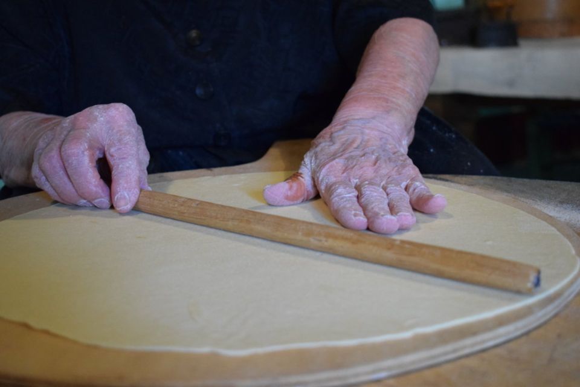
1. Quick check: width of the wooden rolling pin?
26 mm
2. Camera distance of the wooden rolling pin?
974 mm
